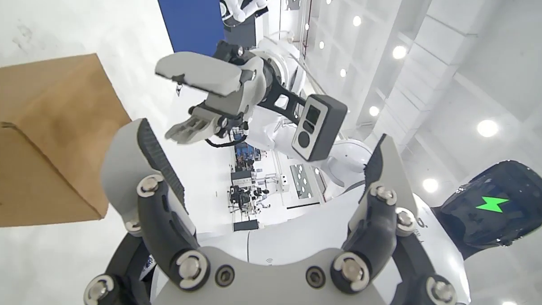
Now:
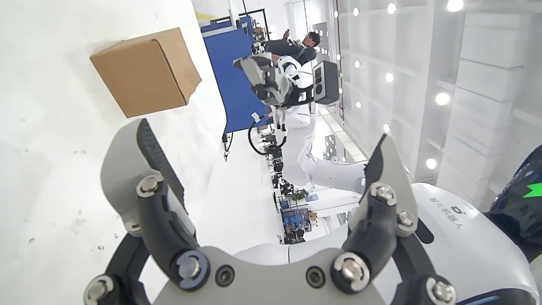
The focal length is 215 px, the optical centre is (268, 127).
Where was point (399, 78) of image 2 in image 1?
[366, 23]
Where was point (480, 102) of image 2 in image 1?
[430, 62]
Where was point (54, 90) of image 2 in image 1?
out of view
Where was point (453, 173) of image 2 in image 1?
[389, 121]
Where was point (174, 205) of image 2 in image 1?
on the gripper
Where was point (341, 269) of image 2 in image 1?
on the gripper
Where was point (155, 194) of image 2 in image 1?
on the gripper
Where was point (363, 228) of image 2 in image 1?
on the gripper
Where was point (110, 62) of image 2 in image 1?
out of view
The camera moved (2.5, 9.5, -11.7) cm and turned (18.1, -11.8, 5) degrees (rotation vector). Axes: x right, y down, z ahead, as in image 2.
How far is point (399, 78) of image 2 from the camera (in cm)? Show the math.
Match in image 1: (366, 23)
Lens distortion: small
Without the rotation = (366, 23) rotated by (-18.1, 11.8, -5) degrees = (404, 81)
Disparity in x = 404 - 399 = 5 px, too small to triangulate
Estimated depth: about 547.3 cm
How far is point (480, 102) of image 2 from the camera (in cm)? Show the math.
Match in image 1: (430, 62)
Lens distortion: too large to triangulate
Estimated depth: about 396.2 cm
